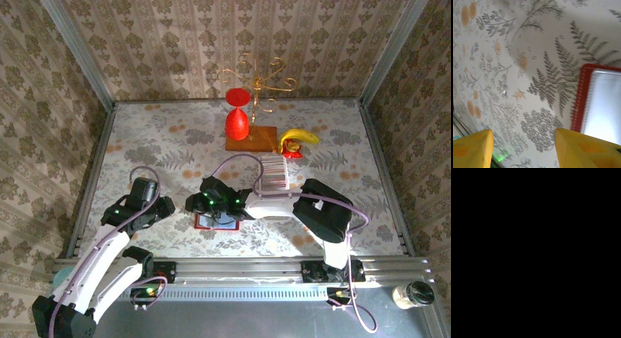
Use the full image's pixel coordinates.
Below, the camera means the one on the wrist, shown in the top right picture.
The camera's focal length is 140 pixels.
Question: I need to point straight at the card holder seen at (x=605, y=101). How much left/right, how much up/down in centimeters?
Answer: Right by 6.3 centimetres, up by 1.5 centimetres.

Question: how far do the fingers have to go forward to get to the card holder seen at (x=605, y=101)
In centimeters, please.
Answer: Around 1.9 centimetres.

